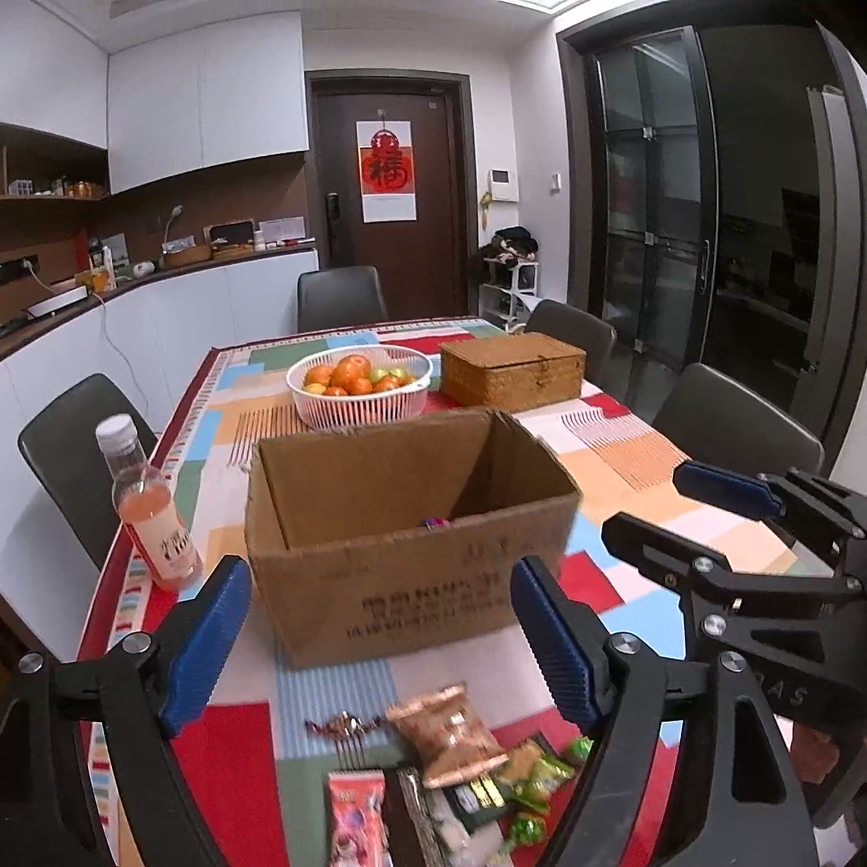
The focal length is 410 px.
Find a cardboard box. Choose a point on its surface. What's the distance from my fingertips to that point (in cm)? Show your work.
Where the fingertips would meet: pixel (380, 560), depth ≈ 13.1 cm
Cardboard box: pixel (353, 579), depth ≈ 25.8 cm
Ahead = object depth − fingertip depth = 25.8 − 13.1 = 12.7 cm
Right of the fingertips ≈ -1.8 cm
Down from the fingertips ≈ 4.7 cm
Distance = √(ahead² + right² + down²) = √(12.7² + (-1.8)² + 4.7²) = 13.7 cm
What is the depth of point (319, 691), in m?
0.301
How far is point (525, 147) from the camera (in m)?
1.814
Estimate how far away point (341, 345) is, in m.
1.092
